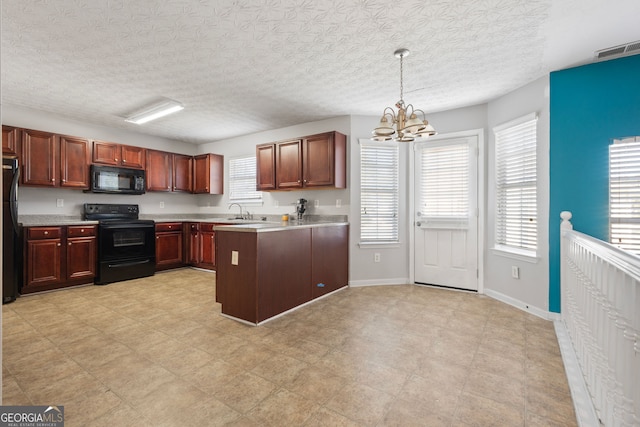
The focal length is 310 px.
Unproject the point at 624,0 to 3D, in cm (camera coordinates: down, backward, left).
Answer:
(-152, -221, -218)

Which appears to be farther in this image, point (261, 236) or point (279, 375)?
point (261, 236)

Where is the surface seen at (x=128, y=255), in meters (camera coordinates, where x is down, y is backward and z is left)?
(0.67, -4.90, 3.04)

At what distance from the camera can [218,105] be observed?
4258 mm

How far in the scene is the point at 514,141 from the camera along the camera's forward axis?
3711 millimetres

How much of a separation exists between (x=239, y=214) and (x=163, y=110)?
2325 mm

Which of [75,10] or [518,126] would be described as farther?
[518,126]

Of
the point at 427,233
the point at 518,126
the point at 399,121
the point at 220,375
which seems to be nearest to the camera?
the point at 220,375

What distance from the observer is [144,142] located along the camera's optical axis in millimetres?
5688

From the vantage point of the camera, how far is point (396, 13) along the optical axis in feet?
7.68

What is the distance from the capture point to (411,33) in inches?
102

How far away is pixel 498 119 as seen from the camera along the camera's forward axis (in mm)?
3902

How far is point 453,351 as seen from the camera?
2592 millimetres

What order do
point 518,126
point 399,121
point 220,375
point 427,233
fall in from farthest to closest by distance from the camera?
point 427,233 > point 518,126 > point 399,121 > point 220,375

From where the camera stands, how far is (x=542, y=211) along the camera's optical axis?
3.34 m

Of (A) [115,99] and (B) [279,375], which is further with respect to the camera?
(A) [115,99]

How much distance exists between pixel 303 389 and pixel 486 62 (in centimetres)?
334

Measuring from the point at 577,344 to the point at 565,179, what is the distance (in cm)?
166

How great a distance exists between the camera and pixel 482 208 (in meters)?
4.11

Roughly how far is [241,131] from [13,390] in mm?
4481

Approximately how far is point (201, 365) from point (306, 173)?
2936 mm

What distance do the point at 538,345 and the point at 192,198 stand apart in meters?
6.26

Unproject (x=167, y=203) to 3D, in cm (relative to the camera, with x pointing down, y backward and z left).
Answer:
(-20, -614, 303)
